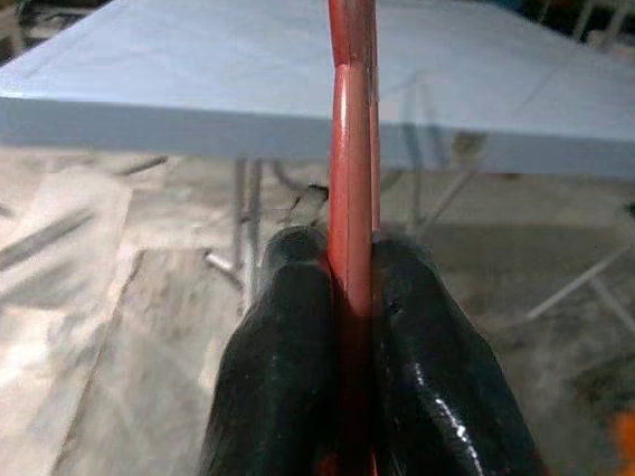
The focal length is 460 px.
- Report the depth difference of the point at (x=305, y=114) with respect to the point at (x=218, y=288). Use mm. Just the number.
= -867
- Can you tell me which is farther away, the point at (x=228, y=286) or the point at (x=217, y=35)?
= point at (x=228, y=286)
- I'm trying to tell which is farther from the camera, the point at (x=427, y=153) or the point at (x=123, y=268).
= point at (x=123, y=268)
